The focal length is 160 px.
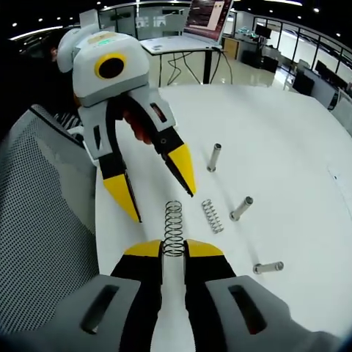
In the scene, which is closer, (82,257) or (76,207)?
(82,257)

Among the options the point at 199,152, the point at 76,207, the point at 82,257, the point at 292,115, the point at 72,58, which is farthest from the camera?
the point at 292,115

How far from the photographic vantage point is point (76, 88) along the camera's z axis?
98 mm

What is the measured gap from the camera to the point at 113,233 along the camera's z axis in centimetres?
20.8

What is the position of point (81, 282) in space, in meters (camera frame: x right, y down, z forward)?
(-0.141, 0.164, 0.162)

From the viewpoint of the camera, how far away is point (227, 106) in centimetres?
41.8

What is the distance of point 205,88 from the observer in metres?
0.48

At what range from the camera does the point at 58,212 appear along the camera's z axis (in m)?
0.18

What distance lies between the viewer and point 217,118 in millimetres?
375

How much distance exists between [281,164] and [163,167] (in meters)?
0.26

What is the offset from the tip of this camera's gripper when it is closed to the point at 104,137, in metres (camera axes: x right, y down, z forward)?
(-0.065, -0.096, 0.005)

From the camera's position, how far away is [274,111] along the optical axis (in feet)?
1.39

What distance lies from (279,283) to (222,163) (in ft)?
0.79

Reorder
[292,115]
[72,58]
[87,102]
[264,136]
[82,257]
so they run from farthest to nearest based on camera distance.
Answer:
[292,115]
[264,136]
[82,257]
[87,102]
[72,58]

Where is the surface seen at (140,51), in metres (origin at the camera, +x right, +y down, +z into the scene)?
(-0.028, -0.102, 0.095)

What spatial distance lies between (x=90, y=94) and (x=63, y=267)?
0.738ft

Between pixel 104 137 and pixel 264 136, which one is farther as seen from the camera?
pixel 264 136

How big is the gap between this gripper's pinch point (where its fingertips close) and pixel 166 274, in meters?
0.09

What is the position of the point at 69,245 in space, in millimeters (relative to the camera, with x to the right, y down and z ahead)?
(-159, 108, 178)

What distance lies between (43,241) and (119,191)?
0.15m

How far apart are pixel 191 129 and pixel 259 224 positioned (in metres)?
0.25

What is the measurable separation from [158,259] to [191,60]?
3700 millimetres

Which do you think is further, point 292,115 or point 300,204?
point 292,115

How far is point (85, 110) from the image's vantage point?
129 mm

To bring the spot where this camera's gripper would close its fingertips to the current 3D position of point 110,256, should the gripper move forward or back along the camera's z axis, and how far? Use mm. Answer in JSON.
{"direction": "forward", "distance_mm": 60}

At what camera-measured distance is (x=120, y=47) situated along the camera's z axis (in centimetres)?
8.1

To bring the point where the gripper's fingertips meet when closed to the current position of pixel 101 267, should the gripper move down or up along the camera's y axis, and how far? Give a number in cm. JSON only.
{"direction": "down", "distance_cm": 7.3}
